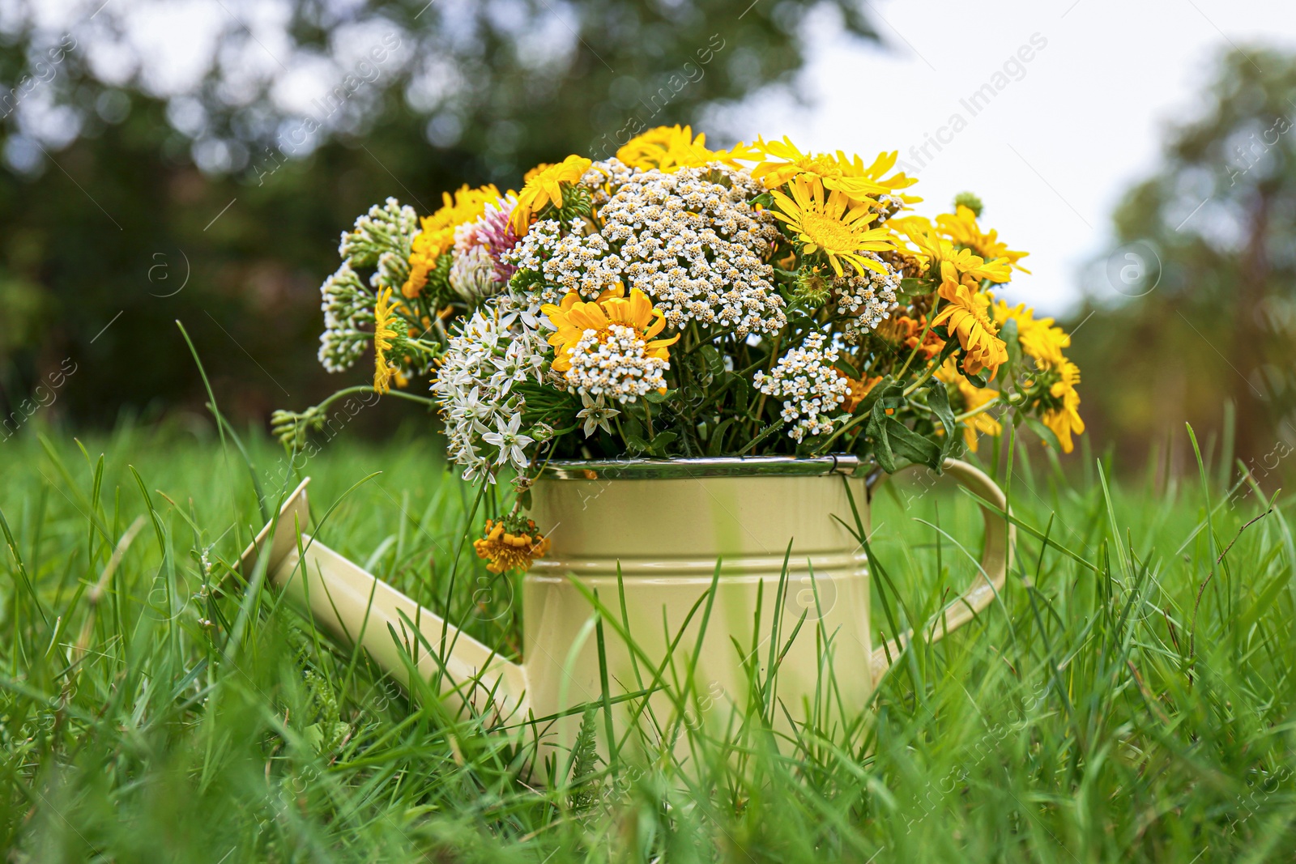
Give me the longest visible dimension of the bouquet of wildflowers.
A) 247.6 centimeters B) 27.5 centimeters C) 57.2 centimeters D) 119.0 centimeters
B) 27.5 centimeters

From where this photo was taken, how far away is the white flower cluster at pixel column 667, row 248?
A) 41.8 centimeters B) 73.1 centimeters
A) 41.8 centimeters

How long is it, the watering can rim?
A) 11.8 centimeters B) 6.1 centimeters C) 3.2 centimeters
A) 11.8 centimeters

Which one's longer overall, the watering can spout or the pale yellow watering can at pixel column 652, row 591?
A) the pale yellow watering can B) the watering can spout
A) the pale yellow watering can

